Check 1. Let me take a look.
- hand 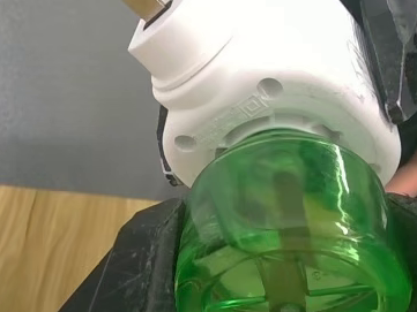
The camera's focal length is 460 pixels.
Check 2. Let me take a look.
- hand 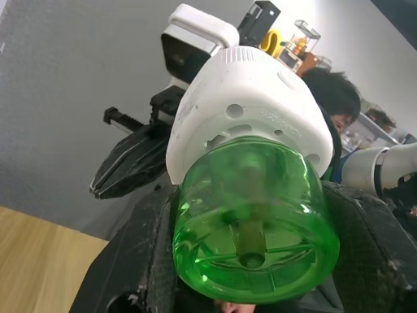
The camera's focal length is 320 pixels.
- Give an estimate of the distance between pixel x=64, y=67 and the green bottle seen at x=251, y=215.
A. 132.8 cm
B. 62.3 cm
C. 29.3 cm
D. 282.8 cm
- B. 62.3 cm
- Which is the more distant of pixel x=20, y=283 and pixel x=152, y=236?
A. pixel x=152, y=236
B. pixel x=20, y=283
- B. pixel x=20, y=283
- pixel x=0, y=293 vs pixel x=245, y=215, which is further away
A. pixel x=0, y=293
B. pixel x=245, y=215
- A. pixel x=0, y=293
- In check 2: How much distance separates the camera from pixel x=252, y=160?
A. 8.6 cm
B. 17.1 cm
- A. 8.6 cm
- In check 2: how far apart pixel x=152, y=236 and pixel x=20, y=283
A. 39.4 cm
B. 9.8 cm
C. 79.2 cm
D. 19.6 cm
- A. 39.4 cm
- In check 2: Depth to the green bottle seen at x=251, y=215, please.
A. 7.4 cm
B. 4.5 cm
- A. 7.4 cm
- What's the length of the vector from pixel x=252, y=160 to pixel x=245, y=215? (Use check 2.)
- 1.8 cm
